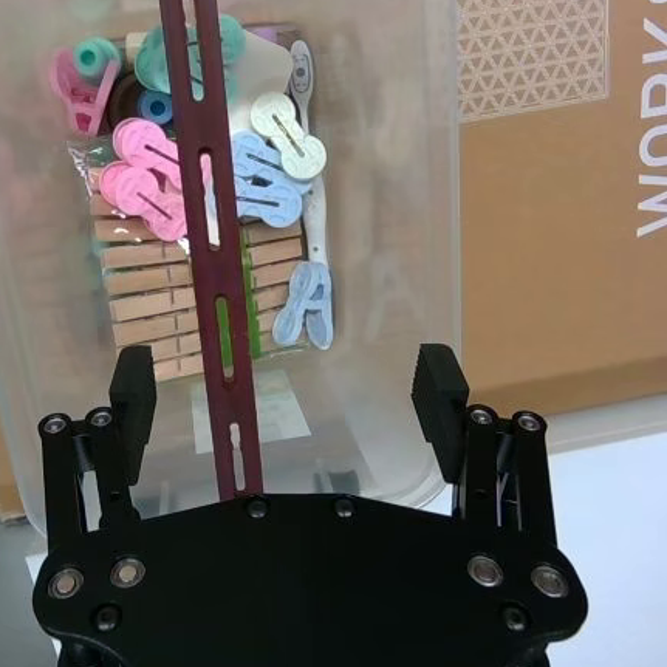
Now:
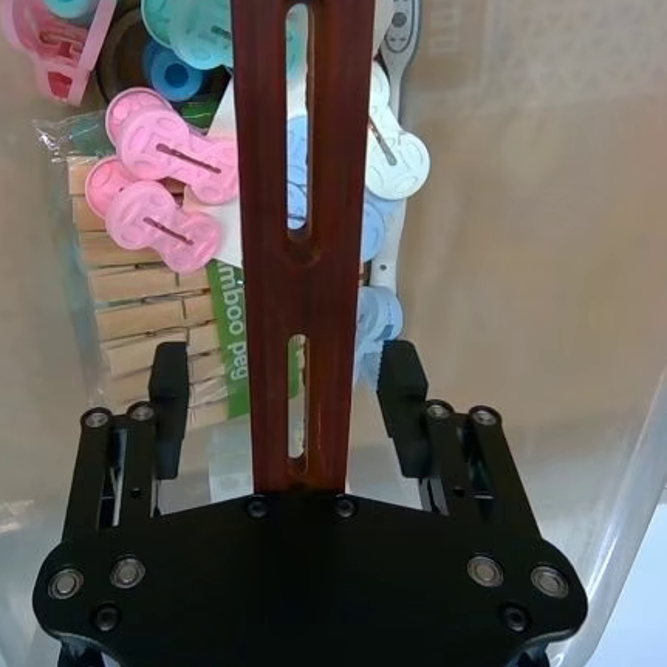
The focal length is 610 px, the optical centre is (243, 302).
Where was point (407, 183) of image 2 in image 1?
[313, 167]
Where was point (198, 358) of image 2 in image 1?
[181, 313]
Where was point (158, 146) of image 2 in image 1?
[146, 146]
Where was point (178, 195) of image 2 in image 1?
[161, 182]
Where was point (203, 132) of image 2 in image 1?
[176, 141]
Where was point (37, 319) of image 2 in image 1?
[62, 301]
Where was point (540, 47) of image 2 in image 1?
[401, 89]
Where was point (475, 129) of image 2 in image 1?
[367, 146]
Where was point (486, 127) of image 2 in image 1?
[374, 144]
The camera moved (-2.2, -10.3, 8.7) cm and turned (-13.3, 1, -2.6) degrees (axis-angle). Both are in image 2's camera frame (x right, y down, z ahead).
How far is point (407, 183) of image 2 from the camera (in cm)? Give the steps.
In image 1: (313, 167)
Lens distortion: small
Corrected for the turn = (313, 167) rotated by (13.3, -1, 2.6) degrees = (318, 11)
Parallax in y = 11 - 183 = -172 px
Pixels from centre = 11 - 302 = -291 px
Depth = (focal length · move down - pixels from centre · move ahead) / parallax = (610 · (-10.3) - (-291) · 8.7) / (-172) = (-6283 - (-2531.7)) / (-172) = -3751.3 / (-172) = 21.8 cm
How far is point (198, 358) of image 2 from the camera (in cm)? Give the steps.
In image 1: (181, 313)
Lens distortion: small
Corrected for the turn = (181, 313) rotated by (13.3, -1, 2.6) degrees = (171, 166)
Parallax in y = 166 - 358 = -192 px
Pixels from centre = 166 - 302 = -136 px
Depth = (focal length · move down - pixels from centre · move ahead) / parallax = (610 · (-10.3) - (-136) · 8.7) / (-192) = (-6283 - (-1183.2)) / (-192) = -5099.8 / (-192) = 26.6 cm
